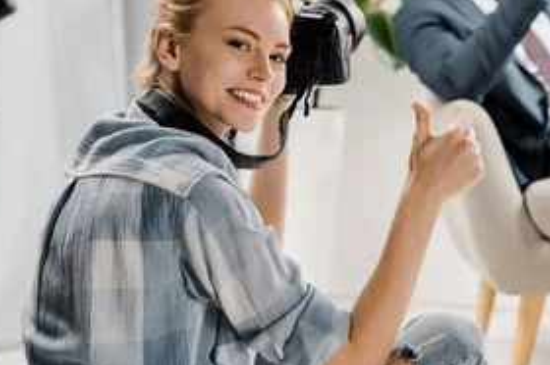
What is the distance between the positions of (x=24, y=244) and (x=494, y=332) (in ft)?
3.66

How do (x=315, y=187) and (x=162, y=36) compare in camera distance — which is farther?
(x=315, y=187)

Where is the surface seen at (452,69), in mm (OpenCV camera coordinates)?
(346, -220, 2746)

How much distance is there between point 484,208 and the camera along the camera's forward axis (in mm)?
2680

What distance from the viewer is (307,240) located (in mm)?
3304

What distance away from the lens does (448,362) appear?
157cm

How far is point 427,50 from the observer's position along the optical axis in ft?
9.29

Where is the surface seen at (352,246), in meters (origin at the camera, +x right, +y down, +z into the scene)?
(0.21, 0.17, 3.80)

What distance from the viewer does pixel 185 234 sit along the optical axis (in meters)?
1.39

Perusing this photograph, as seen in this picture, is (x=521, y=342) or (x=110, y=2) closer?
(x=521, y=342)

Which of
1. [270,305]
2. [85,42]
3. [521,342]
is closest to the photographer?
[270,305]

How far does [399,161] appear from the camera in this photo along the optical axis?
3706 mm

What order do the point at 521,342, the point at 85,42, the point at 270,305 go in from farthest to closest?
the point at 85,42
the point at 521,342
the point at 270,305

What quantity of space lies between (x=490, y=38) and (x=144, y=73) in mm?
1292

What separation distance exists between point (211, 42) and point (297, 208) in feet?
6.00

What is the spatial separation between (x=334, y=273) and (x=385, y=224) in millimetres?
208

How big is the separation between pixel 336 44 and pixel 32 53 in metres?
1.61

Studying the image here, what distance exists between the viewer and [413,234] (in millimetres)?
1428

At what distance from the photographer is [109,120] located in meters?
1.49

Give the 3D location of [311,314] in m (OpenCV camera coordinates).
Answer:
(0.04, 0.13, 1.40)

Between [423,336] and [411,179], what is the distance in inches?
8.8

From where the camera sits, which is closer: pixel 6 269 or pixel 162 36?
pixel 162 36

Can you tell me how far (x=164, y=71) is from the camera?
1.54 meters
